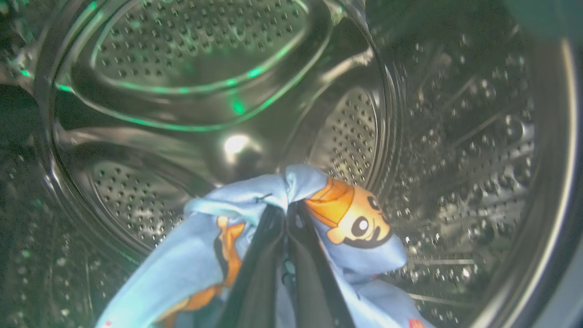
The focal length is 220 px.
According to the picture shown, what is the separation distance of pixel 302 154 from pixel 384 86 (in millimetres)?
167

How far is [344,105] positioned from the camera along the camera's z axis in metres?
0.354

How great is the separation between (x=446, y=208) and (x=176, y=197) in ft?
1.238

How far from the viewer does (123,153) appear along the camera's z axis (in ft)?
1.023

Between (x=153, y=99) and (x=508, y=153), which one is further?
(x=153, y=99)

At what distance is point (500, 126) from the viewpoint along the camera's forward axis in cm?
20.6

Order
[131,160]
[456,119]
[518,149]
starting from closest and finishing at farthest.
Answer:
[518,149], [456,119], [131,160]

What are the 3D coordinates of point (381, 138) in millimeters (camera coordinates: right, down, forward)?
(155, -61, 377)

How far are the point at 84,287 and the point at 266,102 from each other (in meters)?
0.336

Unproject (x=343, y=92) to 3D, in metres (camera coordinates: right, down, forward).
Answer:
(0.084, -0.127, 0.347)

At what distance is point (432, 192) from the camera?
0.962ft

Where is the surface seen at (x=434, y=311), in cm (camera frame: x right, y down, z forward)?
(16.2, 15.3, 24.2)

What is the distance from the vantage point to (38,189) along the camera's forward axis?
262 millimetres

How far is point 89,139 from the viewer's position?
293mm

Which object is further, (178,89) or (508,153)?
(178,89)

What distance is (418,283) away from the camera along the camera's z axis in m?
0.274

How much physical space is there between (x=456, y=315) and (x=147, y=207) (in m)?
0.424

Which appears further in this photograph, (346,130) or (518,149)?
(346,130)

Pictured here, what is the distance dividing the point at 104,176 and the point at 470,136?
0.477 m

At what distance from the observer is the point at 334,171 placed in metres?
0.381

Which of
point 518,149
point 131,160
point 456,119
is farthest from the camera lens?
point 131,160

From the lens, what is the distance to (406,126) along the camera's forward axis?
338 millimetres

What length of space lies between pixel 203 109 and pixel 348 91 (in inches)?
8.60
